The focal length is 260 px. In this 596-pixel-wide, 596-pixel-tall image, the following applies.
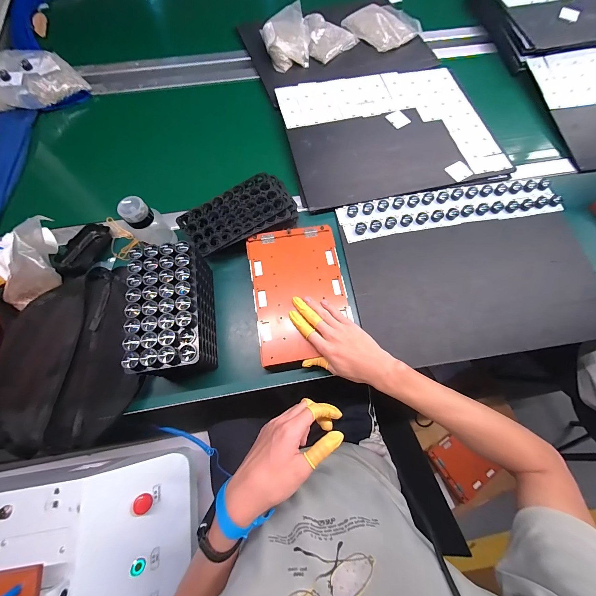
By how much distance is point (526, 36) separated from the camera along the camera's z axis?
2.221ft

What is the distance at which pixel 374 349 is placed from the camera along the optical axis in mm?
400

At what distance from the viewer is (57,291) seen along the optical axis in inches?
18.03

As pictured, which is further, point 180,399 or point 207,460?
point 207,460

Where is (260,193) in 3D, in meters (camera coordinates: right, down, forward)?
(-0.075, -0.208, 0.514)

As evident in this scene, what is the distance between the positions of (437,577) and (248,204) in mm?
553

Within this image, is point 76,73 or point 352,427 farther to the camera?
point 76,73

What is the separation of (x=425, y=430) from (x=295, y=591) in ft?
2.683

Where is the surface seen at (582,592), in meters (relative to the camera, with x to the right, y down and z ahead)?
(0.236, 0.244, 0.215)

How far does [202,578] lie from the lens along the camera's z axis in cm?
30.4

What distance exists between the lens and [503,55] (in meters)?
0.694

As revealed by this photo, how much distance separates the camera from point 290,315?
0.443 metres

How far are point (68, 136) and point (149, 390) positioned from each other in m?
0.718

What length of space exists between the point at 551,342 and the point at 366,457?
1.335 feet

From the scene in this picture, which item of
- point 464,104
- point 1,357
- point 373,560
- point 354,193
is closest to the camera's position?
point 373,560

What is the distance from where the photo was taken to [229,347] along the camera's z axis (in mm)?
477

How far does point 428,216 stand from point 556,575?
52.7 cm

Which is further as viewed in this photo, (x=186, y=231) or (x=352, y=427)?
(x=352, y=427)

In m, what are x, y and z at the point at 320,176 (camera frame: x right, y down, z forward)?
(0.049, -0.272, 0.583)

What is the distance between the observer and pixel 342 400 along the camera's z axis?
1.939ft

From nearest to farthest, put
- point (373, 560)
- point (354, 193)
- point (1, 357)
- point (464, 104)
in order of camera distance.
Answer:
point (373, 560) → point (1, 357) → point (354, 193) → point (464, 104)

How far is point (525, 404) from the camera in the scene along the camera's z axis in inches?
47.35

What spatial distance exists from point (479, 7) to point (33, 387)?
4.459 feet
